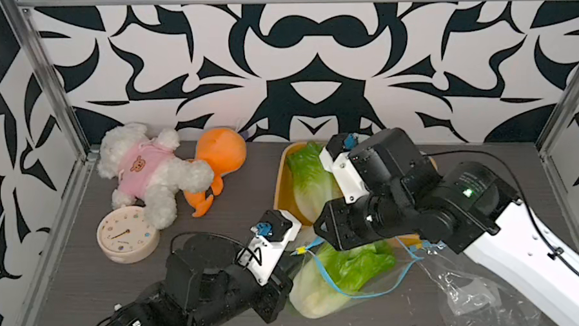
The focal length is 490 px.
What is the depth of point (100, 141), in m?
1.123
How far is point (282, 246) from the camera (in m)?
0.599
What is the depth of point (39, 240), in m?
1.081
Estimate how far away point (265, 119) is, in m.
1.214
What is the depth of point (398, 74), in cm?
112.5
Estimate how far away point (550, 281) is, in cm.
44.7
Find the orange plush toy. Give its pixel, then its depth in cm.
(224, 150), 111.9 cm
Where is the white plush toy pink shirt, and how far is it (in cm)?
(146, 169), 106.8 cm
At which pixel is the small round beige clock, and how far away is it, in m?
(125, 235), 1.020 m
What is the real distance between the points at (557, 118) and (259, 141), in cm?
73.7
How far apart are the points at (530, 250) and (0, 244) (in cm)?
92.0
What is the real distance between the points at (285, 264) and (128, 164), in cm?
59.5
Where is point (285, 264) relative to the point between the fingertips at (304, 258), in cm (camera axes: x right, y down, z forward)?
-2.6, -0.1, -6.4
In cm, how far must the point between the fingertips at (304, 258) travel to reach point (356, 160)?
21.6
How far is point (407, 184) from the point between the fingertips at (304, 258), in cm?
23.8
